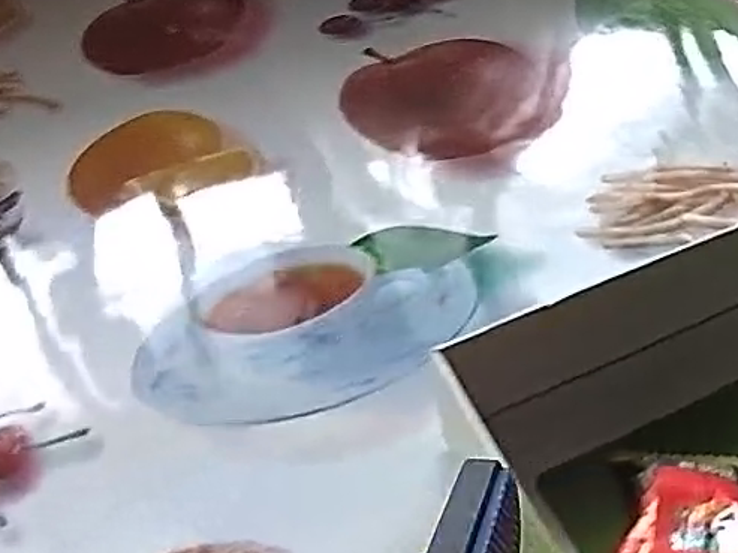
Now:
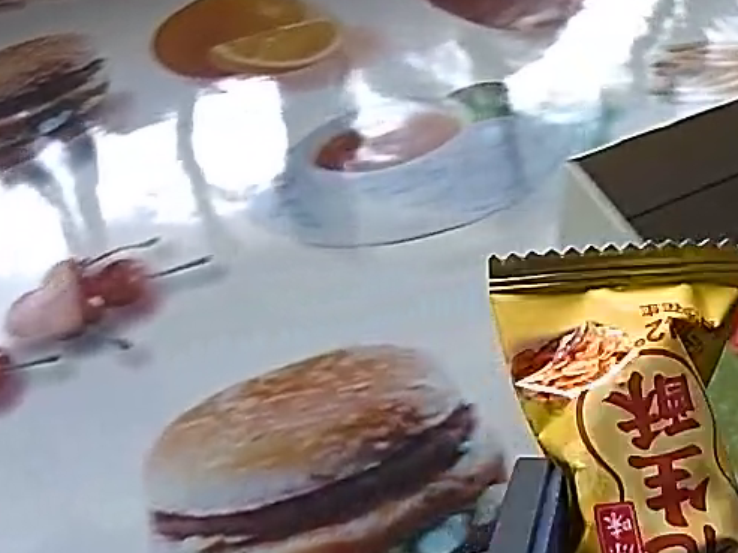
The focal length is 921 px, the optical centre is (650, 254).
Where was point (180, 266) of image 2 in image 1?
[60, 437]
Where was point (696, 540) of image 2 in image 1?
moved
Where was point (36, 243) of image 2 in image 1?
out of view
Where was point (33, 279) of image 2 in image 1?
out of view
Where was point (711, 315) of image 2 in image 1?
moved
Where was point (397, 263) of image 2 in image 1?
[274, 445]
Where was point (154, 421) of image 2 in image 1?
out of view
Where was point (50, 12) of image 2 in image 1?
out of view
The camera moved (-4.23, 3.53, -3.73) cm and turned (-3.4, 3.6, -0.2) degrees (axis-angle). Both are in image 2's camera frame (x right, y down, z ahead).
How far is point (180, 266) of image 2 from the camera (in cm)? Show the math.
In image 1: (60, 437)
Lens distortion: too large to triangulate
Depth by eye ≈ 25.2 cm
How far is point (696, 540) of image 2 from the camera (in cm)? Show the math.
In image 1: it moved, so can't triangulate
Depth by eye ≈ 10.8 cm
